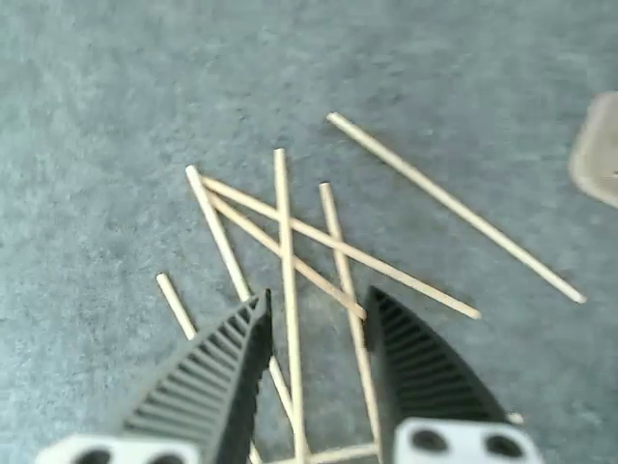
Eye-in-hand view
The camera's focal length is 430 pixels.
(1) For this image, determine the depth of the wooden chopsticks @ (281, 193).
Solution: around 27.3 cm
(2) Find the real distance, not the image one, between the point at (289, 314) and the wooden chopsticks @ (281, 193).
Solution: around 7.5 cm
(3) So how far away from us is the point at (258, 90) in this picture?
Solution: around 27.9 cm
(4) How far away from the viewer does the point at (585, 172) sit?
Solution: around 28.0 cm
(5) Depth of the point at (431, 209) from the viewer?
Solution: around 28.1 cm
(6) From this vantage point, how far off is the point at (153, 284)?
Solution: around 26.4 cm
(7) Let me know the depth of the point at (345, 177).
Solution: around 27.8 cm
